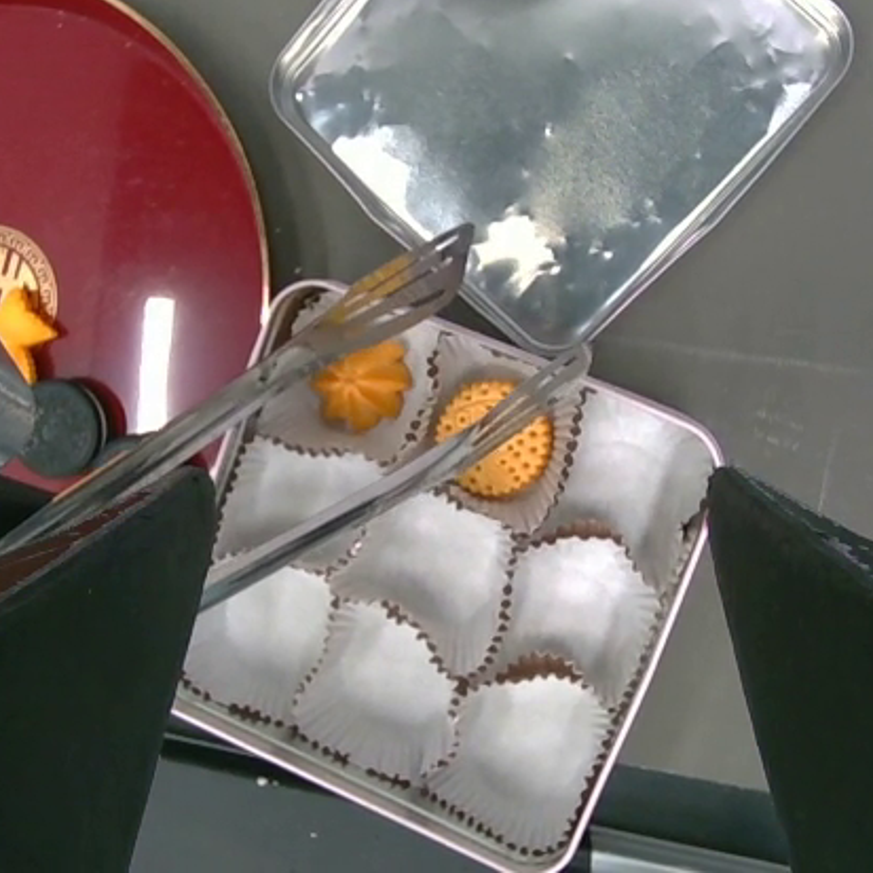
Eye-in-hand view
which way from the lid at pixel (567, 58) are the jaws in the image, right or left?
Left.

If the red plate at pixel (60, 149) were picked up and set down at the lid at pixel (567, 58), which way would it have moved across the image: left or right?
Right.

